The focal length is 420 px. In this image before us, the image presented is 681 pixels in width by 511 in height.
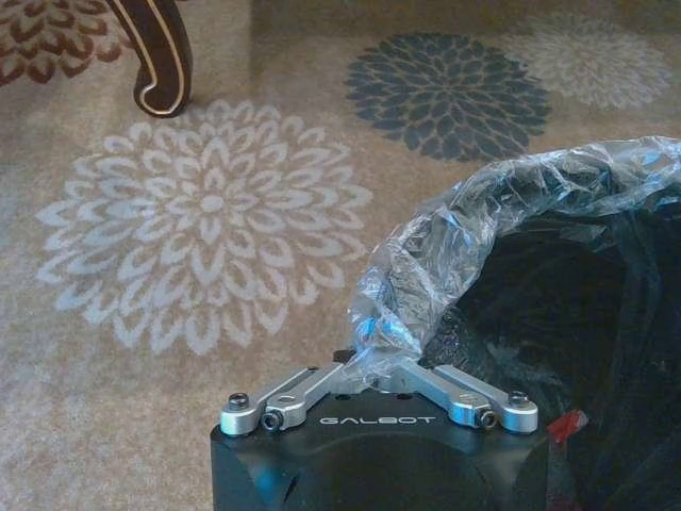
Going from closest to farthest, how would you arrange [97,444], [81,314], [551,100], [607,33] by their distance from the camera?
[97,444] < [81,314] < [551,100] < [607,33]

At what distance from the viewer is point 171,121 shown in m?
0.682

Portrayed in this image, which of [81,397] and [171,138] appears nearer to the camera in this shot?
[81,397]

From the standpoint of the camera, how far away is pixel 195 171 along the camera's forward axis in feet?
2.056

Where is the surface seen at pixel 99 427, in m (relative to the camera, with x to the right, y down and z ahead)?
(-0.254, 0.173, 0.434)

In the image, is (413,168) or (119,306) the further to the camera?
(413,168)

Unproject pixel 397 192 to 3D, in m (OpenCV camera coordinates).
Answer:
(0.082, -0.104, 0.632)

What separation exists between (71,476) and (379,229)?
1.471 feet

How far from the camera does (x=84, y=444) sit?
1.394 ft

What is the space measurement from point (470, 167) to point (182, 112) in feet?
1.583

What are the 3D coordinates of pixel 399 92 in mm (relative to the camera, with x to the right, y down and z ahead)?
(103, -307, 758)

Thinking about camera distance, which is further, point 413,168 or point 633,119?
point 633,119

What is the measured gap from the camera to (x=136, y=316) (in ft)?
1.646

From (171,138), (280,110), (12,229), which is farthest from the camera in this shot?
(280,110)

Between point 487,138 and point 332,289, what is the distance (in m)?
0.392

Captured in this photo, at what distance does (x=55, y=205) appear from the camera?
1.898 feet

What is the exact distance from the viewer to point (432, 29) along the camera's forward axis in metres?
0.876

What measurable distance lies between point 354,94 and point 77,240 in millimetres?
501

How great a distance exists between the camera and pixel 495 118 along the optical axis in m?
0.736

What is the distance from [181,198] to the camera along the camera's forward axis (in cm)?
59.9

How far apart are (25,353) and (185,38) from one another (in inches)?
18.73

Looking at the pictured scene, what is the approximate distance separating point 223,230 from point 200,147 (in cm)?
16.8

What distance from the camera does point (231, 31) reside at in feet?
2.712
